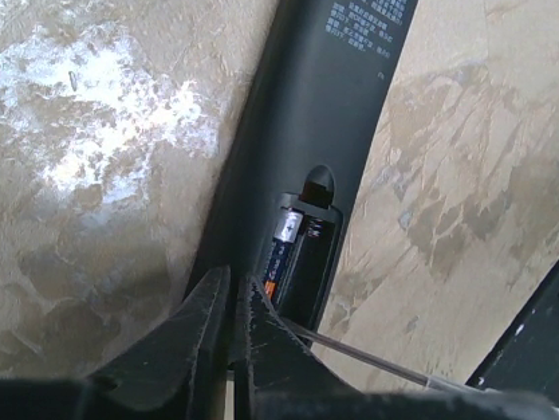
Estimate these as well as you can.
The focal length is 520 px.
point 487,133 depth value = 25.5 centimeters
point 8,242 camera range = 12.8 centimeters
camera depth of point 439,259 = 25.1 centimeters
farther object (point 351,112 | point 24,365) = Point 351,112
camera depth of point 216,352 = 9.5 centimeters
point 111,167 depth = 14.0 centimeters
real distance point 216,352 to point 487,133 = 20.5 centimeters
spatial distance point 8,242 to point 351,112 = 10.8 centimeters
